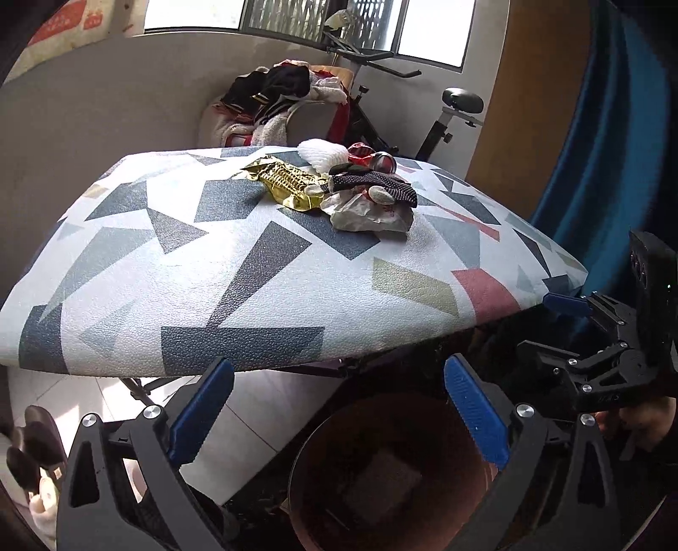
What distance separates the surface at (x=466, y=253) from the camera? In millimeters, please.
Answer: 305 millimeters.
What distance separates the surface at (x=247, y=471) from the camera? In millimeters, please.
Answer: 445 millimeters.
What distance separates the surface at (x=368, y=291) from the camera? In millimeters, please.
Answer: 220 millimeters.
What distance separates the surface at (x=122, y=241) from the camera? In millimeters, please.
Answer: 213 millimeters.
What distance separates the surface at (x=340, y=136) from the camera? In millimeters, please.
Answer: 1051 millimeters.
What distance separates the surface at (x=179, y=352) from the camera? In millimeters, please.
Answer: 147 millimeters.
